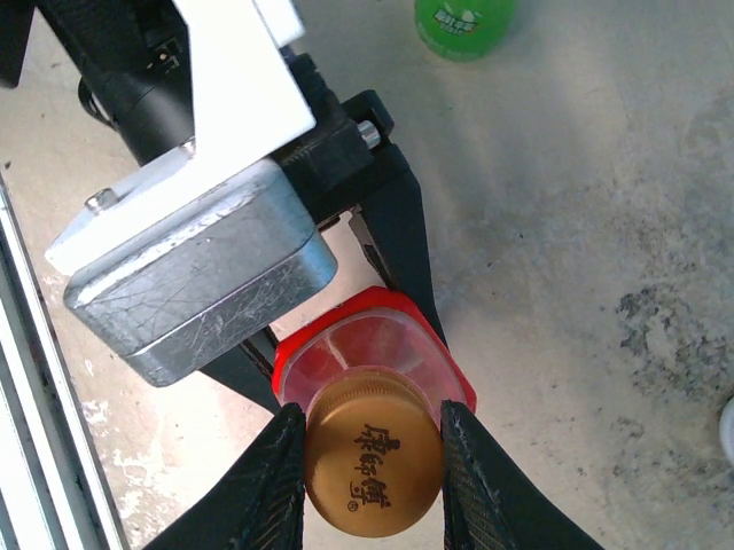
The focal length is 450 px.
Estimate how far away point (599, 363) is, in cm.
31.6
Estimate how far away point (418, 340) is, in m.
0.14
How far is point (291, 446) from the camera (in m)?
0.08
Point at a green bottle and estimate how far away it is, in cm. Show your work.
Pixel: (460, 29)
Endpoints: (418, 30), (506, 30)
Apparent size = 506 - 418 = 88 px
True size: about 5.9 cm
Distance from the camera = focal length * true size / apparent size = 450 * 5.9 / 88 = 30.2 cm
